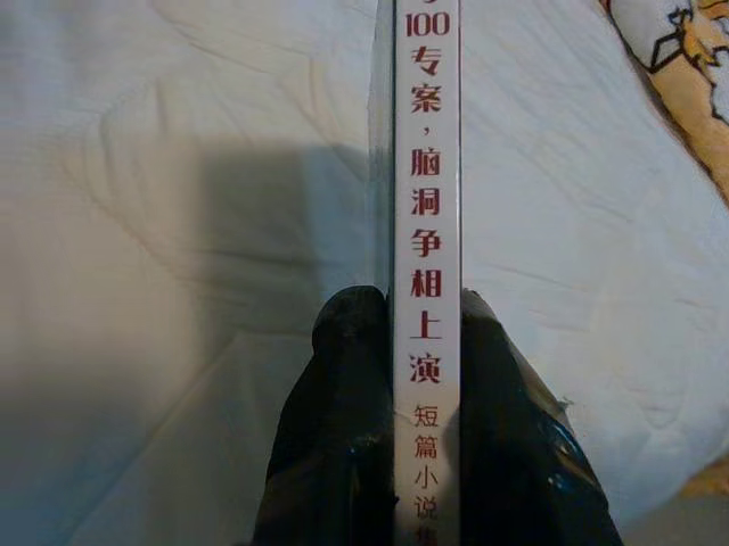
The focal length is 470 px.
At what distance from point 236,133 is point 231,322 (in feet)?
0.311

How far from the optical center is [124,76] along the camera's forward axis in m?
0.205

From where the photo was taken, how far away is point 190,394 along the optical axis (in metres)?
0.178

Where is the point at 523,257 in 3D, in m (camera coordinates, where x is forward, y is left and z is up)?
(0.312, -0.105, 0.009)

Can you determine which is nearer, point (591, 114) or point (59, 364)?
point (59, 364)

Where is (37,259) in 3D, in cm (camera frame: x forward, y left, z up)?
(16.4, 12.0, 0.4)

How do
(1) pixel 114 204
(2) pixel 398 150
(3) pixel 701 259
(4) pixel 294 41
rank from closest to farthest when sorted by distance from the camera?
(2) pixel 398 150
(1) pixel 114 204
(4) pixel 294 41
(3) pixel 701 259

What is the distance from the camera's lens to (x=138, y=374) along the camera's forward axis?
171 mm

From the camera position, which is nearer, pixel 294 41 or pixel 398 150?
pixel 398 150

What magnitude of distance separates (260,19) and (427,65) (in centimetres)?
22.7

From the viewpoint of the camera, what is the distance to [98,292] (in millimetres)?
172

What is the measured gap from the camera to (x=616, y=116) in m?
0.454

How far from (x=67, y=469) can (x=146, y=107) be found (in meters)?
0.150

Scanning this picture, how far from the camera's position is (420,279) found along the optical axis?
0.215 ft

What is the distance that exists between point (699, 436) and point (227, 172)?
40.8 centimetres

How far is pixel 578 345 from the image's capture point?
1.049ft

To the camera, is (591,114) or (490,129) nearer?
(490,129)

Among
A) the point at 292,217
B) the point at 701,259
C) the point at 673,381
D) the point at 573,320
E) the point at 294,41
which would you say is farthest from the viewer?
the point at 701,259

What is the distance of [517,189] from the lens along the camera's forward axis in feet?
1.092

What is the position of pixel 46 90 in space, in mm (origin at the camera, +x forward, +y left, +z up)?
(185, 131, 74)

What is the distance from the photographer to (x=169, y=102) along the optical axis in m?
0.212

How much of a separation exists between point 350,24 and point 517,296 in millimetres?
205

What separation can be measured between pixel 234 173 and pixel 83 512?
5.75 inches
